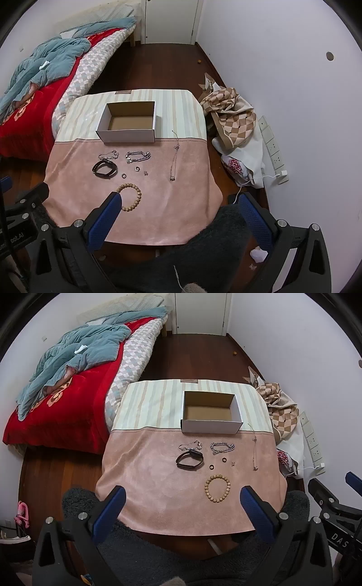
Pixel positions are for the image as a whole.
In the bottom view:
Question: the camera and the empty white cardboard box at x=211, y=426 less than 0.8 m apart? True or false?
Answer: True.

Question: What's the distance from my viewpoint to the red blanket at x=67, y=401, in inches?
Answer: 18.0 in.

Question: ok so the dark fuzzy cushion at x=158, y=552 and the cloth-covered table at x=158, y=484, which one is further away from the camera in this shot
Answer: The cloth-covered table.

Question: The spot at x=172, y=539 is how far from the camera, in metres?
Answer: 0.648 m.

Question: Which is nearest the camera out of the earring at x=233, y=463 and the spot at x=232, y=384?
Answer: The earring at x=233, y=463.

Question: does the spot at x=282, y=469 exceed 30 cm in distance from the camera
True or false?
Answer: True.

